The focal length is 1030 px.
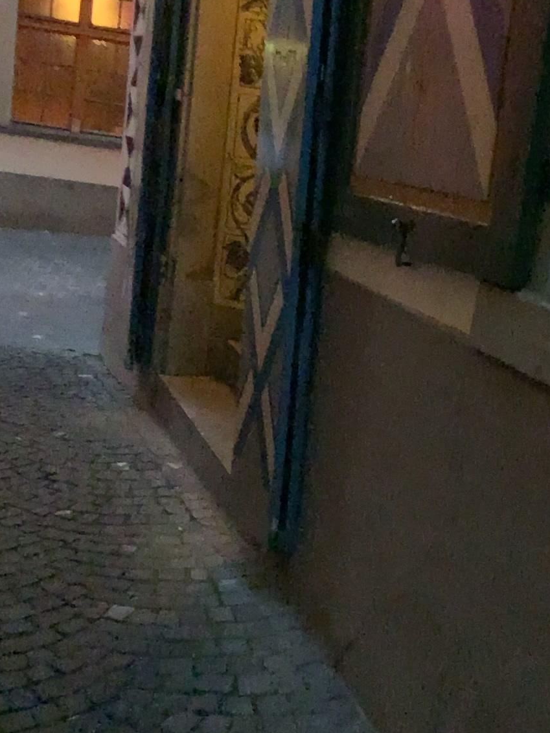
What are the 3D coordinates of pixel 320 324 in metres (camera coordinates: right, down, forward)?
(0.12, -0.11, 2.76)

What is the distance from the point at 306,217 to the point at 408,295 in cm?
52

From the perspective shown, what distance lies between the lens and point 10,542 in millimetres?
3310

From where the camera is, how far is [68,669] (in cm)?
258

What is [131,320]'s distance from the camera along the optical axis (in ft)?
15.8

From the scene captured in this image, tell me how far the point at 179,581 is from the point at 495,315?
157 cm

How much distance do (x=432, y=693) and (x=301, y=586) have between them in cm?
84

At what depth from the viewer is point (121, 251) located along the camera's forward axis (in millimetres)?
4721

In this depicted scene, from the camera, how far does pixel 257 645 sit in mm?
2742

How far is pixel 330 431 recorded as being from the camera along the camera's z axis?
271cm

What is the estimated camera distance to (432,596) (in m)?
2.14

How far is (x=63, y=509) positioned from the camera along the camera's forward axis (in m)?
3.62

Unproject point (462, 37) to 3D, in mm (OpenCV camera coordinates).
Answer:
(371, -654, 2007)

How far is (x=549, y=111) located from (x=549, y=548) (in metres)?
0.77

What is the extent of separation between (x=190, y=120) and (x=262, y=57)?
1615mm

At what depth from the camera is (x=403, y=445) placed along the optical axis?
2288 millimetres

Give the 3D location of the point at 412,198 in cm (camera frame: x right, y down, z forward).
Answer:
(31, -37, 225)
